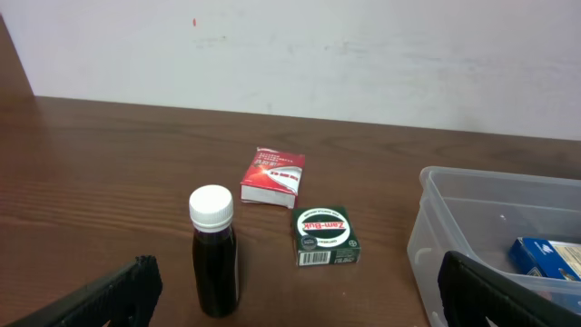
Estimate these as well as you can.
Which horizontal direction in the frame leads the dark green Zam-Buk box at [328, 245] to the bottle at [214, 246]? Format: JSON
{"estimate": "left"}
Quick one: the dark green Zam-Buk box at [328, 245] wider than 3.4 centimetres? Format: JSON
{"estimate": true}
